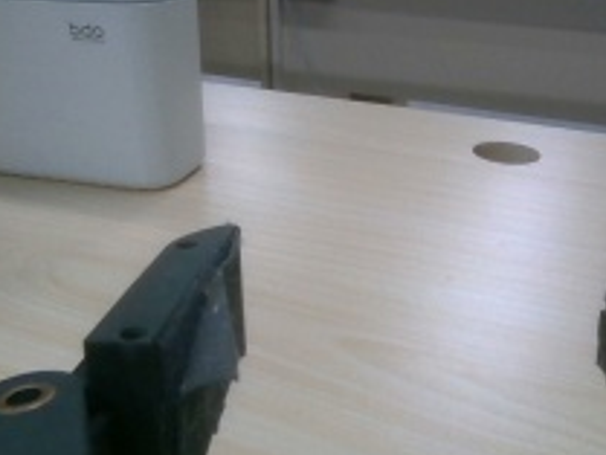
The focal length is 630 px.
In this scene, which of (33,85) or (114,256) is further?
(33,85)

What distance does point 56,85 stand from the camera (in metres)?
0.377

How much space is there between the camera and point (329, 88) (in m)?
1.818

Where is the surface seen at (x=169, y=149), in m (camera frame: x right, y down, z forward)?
(-0.079, -0.047, 0.390)

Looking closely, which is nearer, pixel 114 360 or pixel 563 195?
pixel 114 360

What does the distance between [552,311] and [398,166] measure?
0.182 metres

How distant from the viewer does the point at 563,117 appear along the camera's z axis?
61.56 inches

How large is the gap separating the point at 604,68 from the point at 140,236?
1.442 meters

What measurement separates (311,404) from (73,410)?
0.561 feet

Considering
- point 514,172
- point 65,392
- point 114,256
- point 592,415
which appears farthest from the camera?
point 514,172

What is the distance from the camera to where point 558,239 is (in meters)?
0.335

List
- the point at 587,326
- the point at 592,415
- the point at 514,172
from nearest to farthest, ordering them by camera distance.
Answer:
1. the point at 592,415
2. the point at 587,326
3. the point at 514,172

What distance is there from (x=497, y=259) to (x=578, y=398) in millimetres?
103

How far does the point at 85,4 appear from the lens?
0.348m

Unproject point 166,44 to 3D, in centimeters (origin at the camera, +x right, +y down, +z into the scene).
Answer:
(-7.6, -10.3, 36.4)

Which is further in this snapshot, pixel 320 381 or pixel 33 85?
pixel 33 85

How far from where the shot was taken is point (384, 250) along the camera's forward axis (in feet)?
1.074

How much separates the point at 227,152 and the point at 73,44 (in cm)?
13.0

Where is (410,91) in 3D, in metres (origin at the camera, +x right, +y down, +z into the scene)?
(0.299, -0.377, 1.718)

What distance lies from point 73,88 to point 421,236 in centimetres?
21.5

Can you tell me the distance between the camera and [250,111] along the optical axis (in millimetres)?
543

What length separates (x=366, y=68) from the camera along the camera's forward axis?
1.740 metres

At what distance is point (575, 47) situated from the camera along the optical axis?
1472 millimetres
